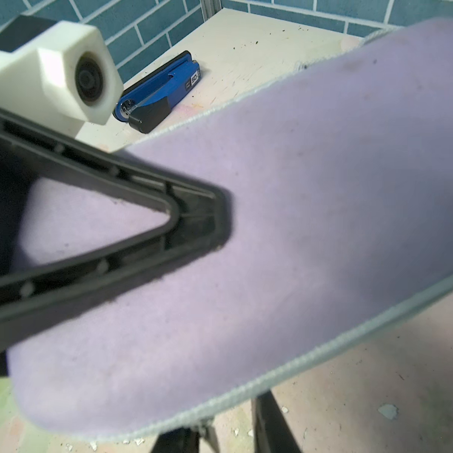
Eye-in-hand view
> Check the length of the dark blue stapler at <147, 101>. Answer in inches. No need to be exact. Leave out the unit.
6
